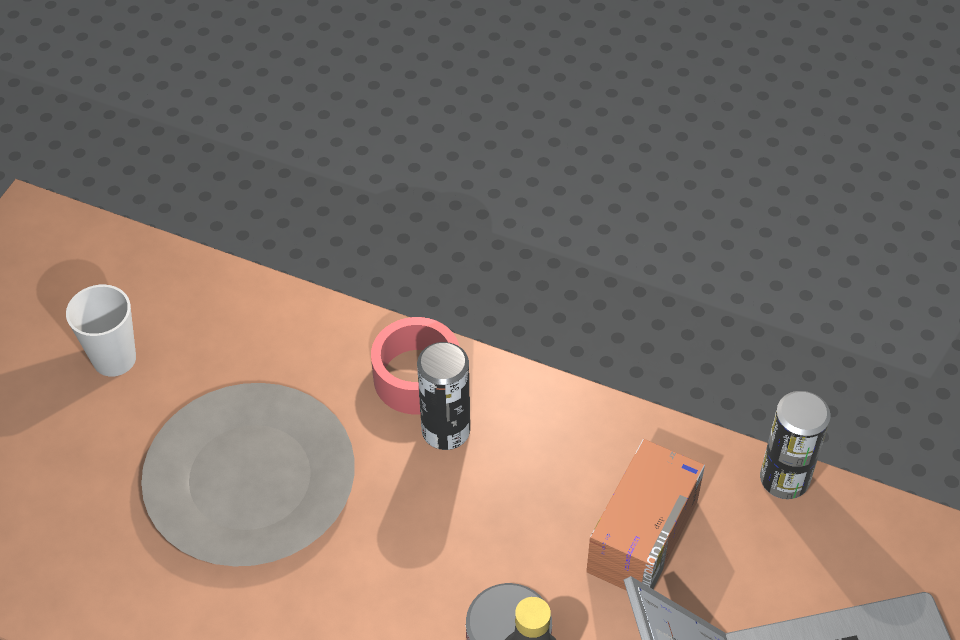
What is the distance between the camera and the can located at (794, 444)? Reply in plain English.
Along the camera's viewing axis, the can located at (794, 444) is 1.60 m out.
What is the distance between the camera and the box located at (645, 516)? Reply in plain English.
Along the camera's viewing axis, the box located at (645, 516) is 1.59 m out.
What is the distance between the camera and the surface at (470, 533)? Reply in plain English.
Along the camera's viewing axis, the surface at (470, 533) is 1.67 m out.
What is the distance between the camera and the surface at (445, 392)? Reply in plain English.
Along the camera's viewing axis, the surface at (445, 392) is 1.63 m out.
